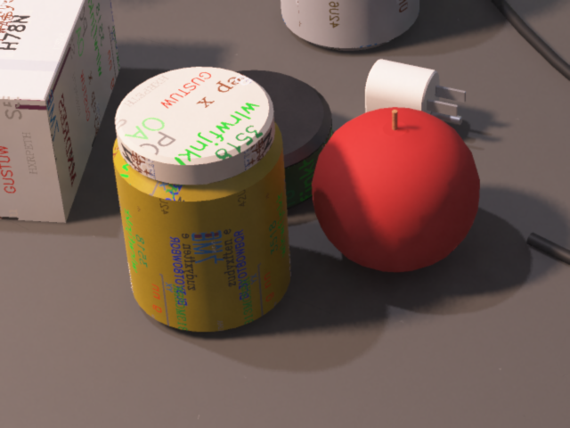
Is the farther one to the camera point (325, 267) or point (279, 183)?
point (325, 267)

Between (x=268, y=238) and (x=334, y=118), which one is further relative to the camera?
(x=334, y=118)

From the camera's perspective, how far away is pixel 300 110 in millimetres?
921

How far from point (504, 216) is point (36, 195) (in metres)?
0.234

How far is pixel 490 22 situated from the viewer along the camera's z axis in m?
1.032

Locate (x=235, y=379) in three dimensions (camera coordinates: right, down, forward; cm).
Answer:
(-2.3, 7.5, 82.8)

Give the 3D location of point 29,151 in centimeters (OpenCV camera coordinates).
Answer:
(-12.5, -3.1, 88.9)

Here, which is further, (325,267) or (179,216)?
(325,267)

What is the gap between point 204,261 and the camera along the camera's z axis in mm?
816

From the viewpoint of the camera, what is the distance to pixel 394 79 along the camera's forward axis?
0.936 metres

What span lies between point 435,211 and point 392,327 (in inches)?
2.34

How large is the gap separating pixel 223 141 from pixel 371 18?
0.764 ft

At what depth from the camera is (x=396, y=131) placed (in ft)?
2.761

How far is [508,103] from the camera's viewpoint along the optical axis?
0.974m

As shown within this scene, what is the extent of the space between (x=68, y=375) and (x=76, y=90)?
163 millimetres

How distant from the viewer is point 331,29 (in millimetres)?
1004

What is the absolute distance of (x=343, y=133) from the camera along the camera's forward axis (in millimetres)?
853
